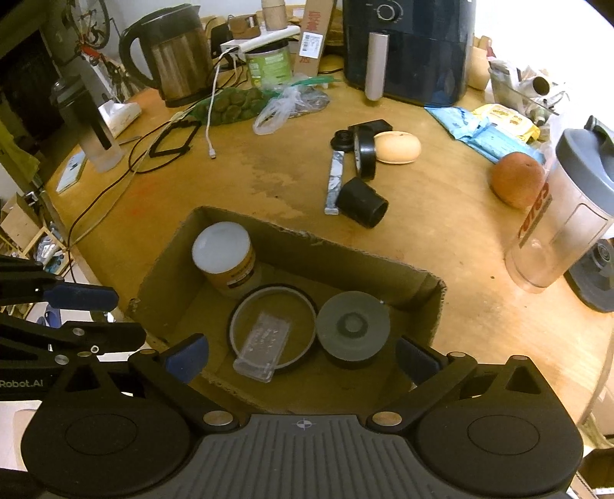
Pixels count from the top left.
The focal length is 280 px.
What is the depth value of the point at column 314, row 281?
The point at column 314, row 281 sits about 11.2 inches away.

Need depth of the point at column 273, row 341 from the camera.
Depth: 9.9 inches.

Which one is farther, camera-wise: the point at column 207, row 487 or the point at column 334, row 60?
The point at column 334, row 60 is the farther one.

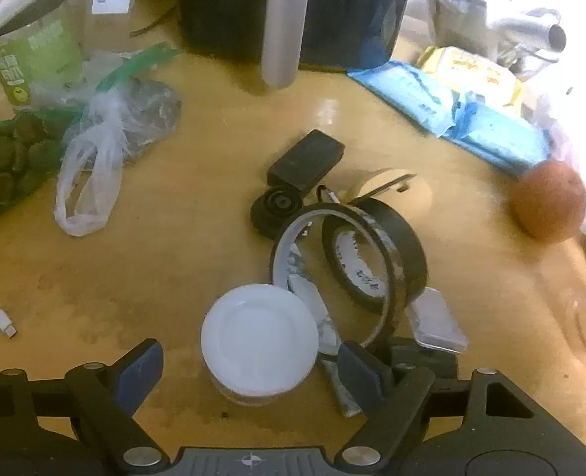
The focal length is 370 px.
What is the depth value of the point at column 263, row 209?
The point at column 263, row 209 sits about 10.2 inches away.

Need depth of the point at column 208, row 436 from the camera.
Depth: 7.6 inches.

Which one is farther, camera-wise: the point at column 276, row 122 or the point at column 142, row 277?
The point at column 276, row 122 is the farther one.

